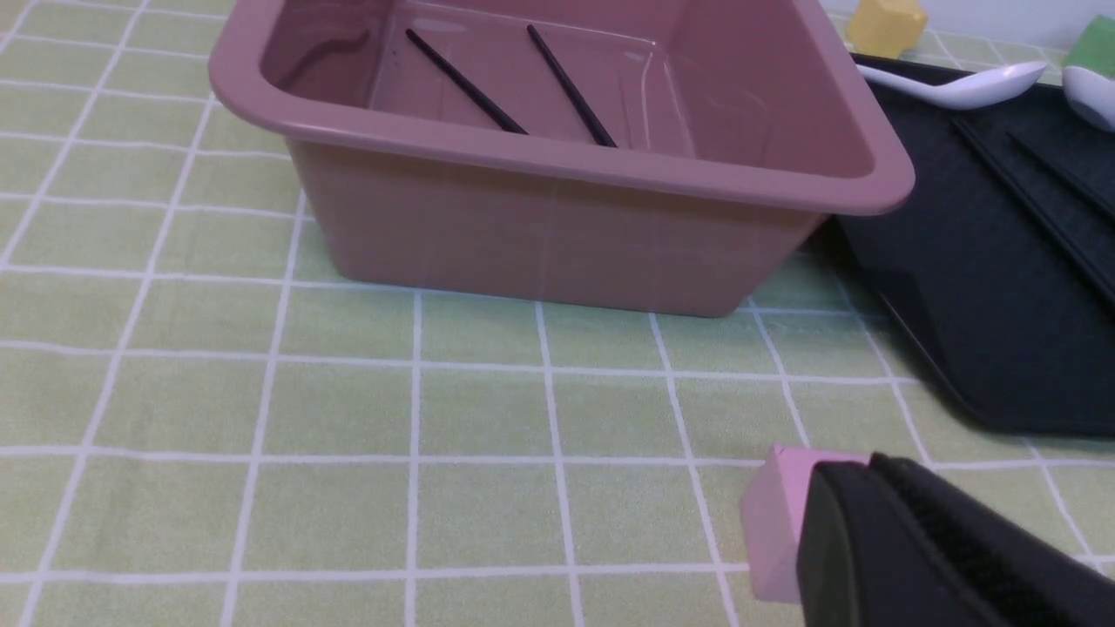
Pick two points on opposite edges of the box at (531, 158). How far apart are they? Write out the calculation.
True size ≈ 20.2 cm
Opposite edges: (292, 158), (908, 158)
Size in pixels = 908 - 292 = 616 px
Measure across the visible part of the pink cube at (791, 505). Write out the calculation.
True size ≈ 4.7 cm
Opposite edges: (751, 588), (819, 450)
Size in pixels = sqrt((819 - 751)^2 + (588 - 450)^2) = 154 px
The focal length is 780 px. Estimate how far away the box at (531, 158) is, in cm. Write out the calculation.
Distance from the camera = focal length * true size / size in pixels = 780 * 20.2 / 616 = 25.6 cm
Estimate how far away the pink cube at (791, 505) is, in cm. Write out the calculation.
Distance from the camera = focal length * true size / size in pixels = 780 * 4.7 / 154 = 23.8 cm
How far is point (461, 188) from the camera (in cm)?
24.5
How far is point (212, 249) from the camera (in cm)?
29.4
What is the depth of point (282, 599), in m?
0.212
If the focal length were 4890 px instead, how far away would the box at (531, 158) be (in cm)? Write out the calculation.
Distance from the camera = focal length * true size / size in pixels = 4890 * 20.2 / 616 = 160.4 cm
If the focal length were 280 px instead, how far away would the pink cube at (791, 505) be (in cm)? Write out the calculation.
Distance from the camera = focal length * true size / size in pixels = 280 * 4.7 / 154 = 8.5 cm
